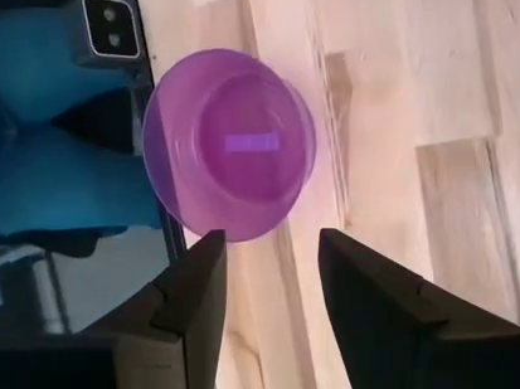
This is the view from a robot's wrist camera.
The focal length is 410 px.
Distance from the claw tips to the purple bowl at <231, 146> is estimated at 196 millimeters.
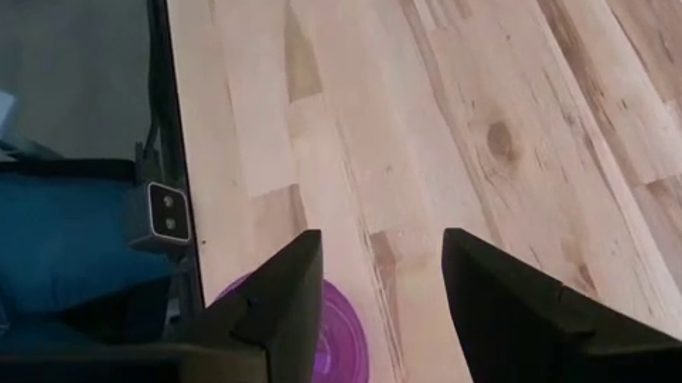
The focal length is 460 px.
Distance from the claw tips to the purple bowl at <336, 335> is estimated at 238 millimeters.
